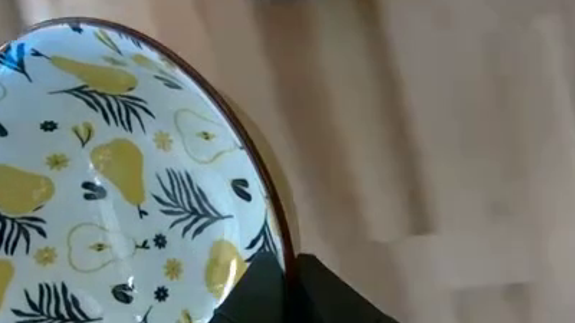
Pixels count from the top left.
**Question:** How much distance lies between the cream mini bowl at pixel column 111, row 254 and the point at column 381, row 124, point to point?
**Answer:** 21.7 cm

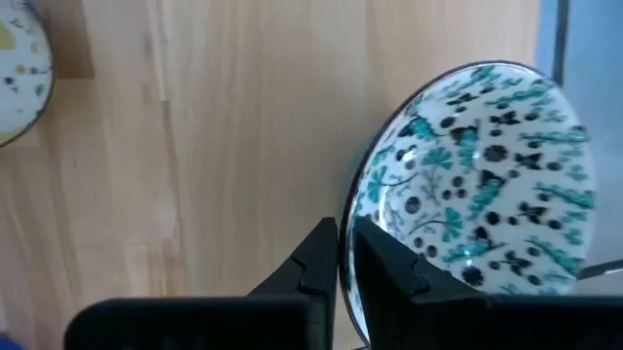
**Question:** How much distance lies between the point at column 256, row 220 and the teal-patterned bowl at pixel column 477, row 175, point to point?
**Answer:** 11.2 cm

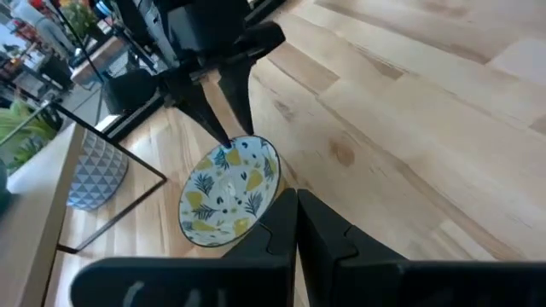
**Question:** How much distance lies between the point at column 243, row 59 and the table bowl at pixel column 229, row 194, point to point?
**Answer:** 14.3 cm

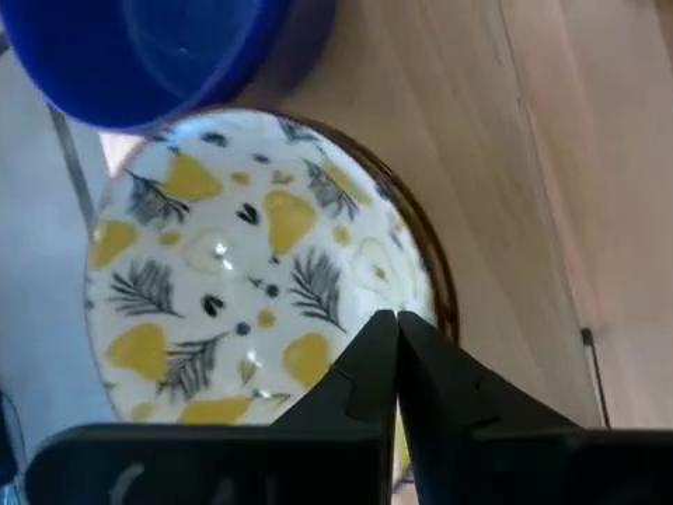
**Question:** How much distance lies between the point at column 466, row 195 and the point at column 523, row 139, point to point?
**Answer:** 2.7 cm

